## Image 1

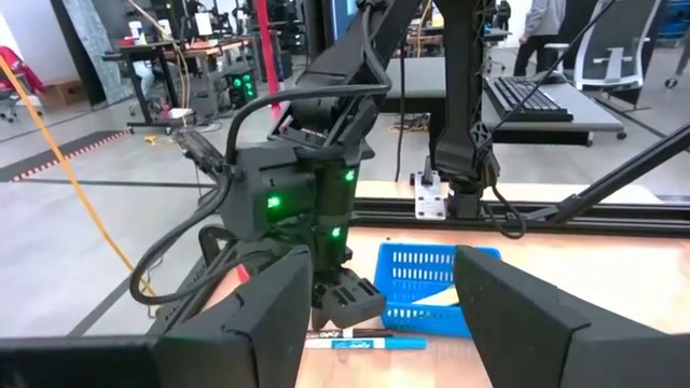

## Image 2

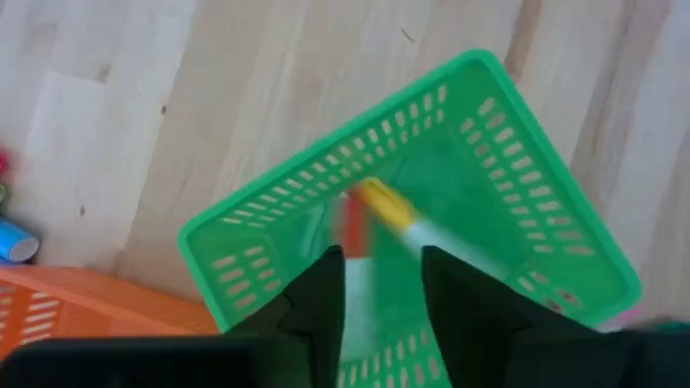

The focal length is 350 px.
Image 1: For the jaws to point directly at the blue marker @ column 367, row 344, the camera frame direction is down.
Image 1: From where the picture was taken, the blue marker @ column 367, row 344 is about 0.398 meters away.
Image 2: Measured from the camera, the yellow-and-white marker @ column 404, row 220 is 0.179 meters away.
